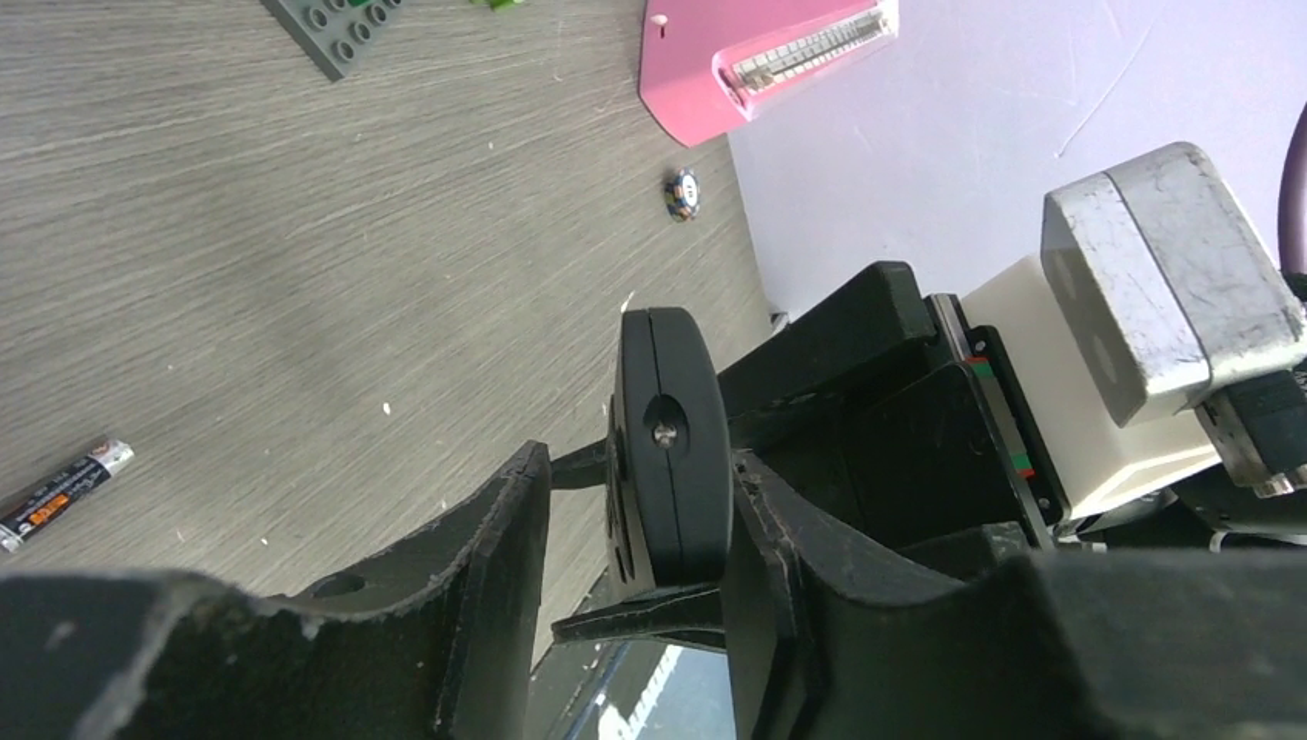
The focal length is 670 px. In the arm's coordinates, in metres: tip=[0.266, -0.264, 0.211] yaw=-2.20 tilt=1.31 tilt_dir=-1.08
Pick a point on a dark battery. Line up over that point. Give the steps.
Dark battery: pixel (83, 477)
Where the gripper would land: (197, 468)
Offset right in the image: about -0.038 m
Offset up in the image: about -0.004 m
Image right, in the arm's axes = (cos(yaw), sin(yaw)) = (cos(-2.20), sin(-2.20)) = (-0.589, -0.808)
Image up, in the arm's axes = (-sin(yaw), cos(yaw)) = (0.808, -0.589)
Move = offset right * image right + offset up * image up = -0.038 * (-0.589, -0.808) + (-0.004) * (0.808, -0.589) = (0.019, 0.033) m
Target = tip + move = (0.266, -0.264) + (0.019, 0.033) = (0.285, -0.231) m
Length of the move = sqrt(0.019^2 + 0.033^2) = 0.038 m
Already lined up (within 0.02 m)? 0.038 >= 0.02, so no
